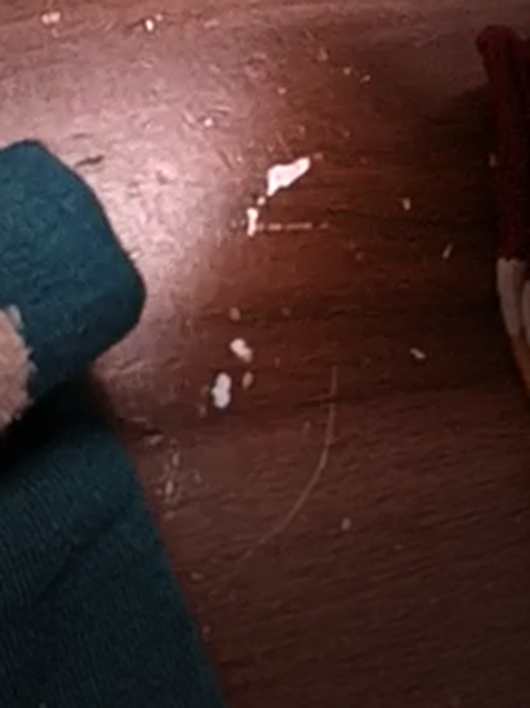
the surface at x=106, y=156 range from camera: 0.128 m
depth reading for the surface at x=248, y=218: 0.131 m
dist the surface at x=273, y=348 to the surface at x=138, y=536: 0.036 m
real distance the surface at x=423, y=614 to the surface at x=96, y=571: 0.050 m
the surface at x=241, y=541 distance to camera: 0.117 m
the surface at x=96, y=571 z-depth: 0.102 m
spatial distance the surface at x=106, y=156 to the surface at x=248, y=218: 0.024 m
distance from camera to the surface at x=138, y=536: 0.106 m
